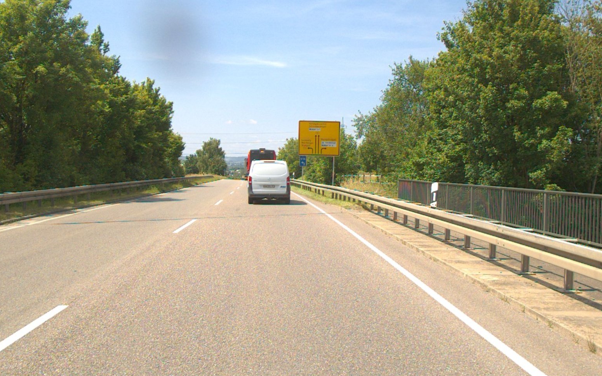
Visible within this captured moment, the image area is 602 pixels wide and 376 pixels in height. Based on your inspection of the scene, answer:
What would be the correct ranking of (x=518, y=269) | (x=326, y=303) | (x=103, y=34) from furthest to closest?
1. (x=103, y=34)
2. (x=518, y=269)
3. (x=326, y=303)

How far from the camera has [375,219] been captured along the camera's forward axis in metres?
18.5

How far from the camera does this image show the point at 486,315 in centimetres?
680

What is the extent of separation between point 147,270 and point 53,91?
20.9 m

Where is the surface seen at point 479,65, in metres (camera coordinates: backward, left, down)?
(-22.09, -6.28, -4.11)

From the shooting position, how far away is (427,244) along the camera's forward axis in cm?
1239

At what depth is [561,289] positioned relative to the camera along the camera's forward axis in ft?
25.8

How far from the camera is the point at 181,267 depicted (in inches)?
385

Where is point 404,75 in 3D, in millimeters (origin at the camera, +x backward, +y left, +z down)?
(-36213, -5986, -6242)

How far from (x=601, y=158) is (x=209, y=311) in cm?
2168

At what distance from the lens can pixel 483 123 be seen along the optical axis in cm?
2253

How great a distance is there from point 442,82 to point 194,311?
22.0 m

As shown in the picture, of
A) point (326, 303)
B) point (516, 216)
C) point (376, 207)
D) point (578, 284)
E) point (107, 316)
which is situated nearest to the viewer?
point (107, 316)

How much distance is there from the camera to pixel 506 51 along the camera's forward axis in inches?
881

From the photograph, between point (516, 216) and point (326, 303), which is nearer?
point (326, 303)

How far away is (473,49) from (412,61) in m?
13.4

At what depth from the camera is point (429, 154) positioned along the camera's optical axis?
94.4 feet

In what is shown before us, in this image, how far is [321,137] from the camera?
186 feet

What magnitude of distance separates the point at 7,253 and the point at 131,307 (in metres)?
5.55

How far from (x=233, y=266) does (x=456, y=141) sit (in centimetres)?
1921

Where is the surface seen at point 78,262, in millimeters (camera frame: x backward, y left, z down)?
(-10198, 3635, 1157)

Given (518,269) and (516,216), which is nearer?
(518,269)

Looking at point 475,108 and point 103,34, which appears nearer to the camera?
point 475,108
